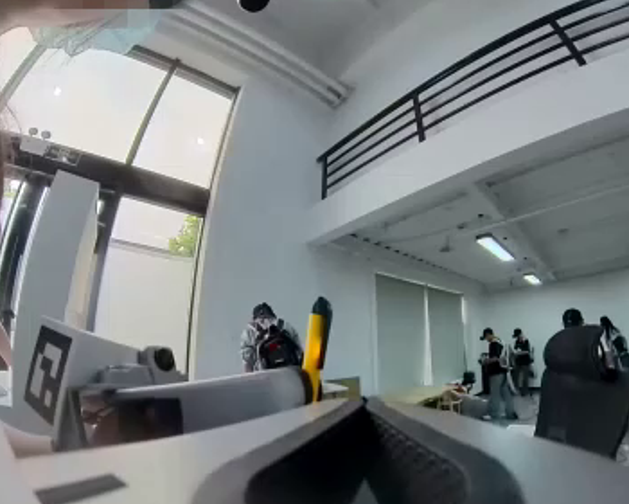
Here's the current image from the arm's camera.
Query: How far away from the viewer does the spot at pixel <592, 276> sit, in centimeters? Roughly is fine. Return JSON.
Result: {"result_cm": 336}
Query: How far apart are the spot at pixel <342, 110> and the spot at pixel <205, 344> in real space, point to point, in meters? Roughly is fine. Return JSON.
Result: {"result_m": 3.47}
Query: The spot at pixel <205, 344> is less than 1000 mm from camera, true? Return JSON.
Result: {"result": false}
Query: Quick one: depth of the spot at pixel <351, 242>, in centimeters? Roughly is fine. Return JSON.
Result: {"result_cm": 374}
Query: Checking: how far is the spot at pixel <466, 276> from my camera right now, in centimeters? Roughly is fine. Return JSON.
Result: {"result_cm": 493}
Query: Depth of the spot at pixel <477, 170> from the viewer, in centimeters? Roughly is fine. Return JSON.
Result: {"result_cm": 171}
